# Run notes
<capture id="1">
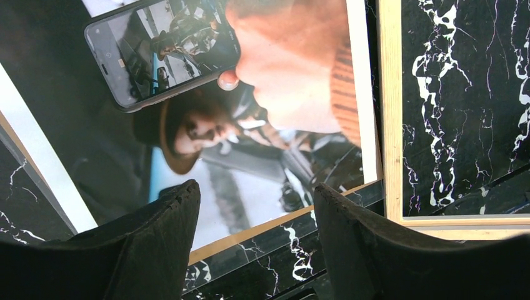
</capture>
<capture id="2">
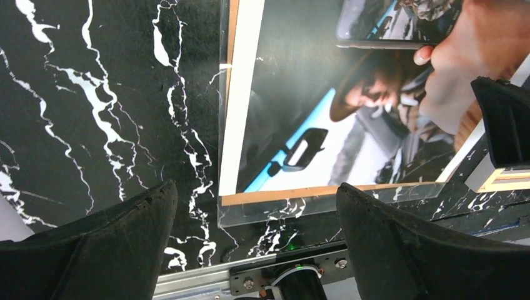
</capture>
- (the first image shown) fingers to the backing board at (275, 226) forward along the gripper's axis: 4.6 centimetres.
